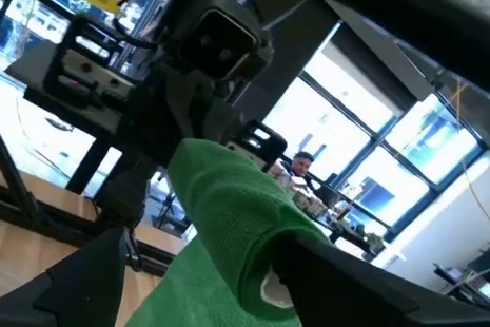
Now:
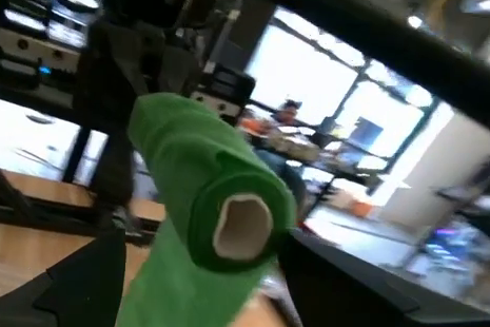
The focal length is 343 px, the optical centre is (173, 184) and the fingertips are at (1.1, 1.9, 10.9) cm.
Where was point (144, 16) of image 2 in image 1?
[201, 66]
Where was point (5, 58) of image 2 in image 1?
[64, 75]
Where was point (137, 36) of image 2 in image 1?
[192, 83]
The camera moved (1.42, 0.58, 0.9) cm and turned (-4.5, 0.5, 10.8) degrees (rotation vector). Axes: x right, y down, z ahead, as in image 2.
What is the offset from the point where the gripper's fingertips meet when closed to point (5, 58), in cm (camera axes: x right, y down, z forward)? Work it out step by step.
Same point in image 1: (64, 75)
Lens distortion: small
Corrected for the turn = (64, 75) rotated by (4.5, -0.5, -10.8) degrees = (36, 68)
Parallax in x = 36 - 5 = 31 px
Pixels from centre = 36 - 173 = -137 px
Depth = (focal length × move right - pixels from centre × move ahead) / parallax = (343 × 1.42 - (-137) × 0.9) / 31 = (487.06 - (-123.3)) / 31 = 610.36 / 31 = 19.7 cm
Right of the camera = (x - centre x) × depth / focal length = (5 - 173) × 19.7 / 343 = -9.6 cm
Down from the camera = (y - centre y) × depth / focal length = (58 - 184) × 19.7 / 343 = -7.2 cm
Offset = (right, down, depth) - fingertips = (-9.6, -7.2, 19.7) - (1.1, 1.9, 10.9) = (-10.7, -9.1, 8.8) cm
Between the fingers? no
